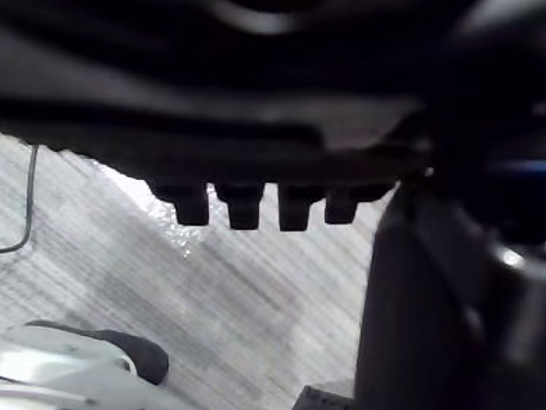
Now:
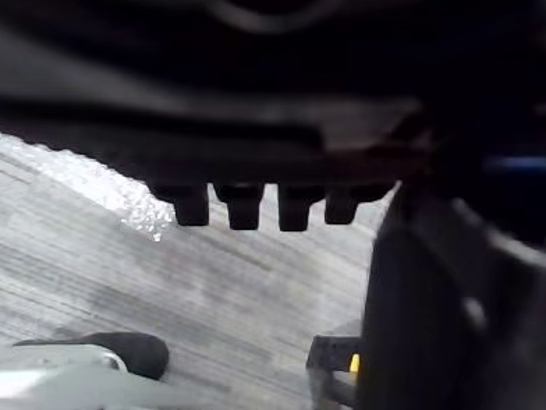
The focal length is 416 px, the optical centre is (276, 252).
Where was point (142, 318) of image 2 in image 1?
[153, 326]
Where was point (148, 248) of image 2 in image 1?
[175, 262]
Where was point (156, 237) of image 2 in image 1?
[185, 254]
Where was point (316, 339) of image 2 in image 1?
[307, 389]
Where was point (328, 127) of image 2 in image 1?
on the gripper
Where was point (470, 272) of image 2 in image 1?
on the gripper
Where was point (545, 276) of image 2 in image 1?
on the gripper
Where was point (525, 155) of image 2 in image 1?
on the gripper
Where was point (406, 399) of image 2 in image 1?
on the gripper
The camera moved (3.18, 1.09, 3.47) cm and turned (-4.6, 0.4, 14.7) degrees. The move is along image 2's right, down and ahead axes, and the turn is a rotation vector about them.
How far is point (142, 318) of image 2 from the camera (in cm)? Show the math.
In image 1: (153, 326)
Lens distortion: small
Corrected for the turn = (153, 326) rotated by (4.6, -0.4, -14.7) degrees = (170, 321)
Shift in x = 170 - 142 = 28 px
Pixels from centre = 170 - 276 = -106 px
Depth = (focal length * move right - pixels from centre * move ahead) / shift = (416 * 3.18 - (-106) * 3.47) / 28 = (1322.88 - (-367.82)) / 28 = 1690.7 / 28 = 60.4 cm
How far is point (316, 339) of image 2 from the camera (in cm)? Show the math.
In image 1: (307, 389)
Lens distortion: small
Corrected for the turn = (307, 389) rotated by (4.6, -0.4, -14.7) degrees = (332, 342)
Shift in x = 332 - 316 = 16 px
Pixels from centre = 332 - 276 = 56 px
Depth = (focal length * move right - pixels from centre * move ahead) / shift = (416 * 3.18 - 56 * 3.47) / 16 = (1322.88 - 194.32) / 16 = 1128.56 / 16 = 70.5 cm
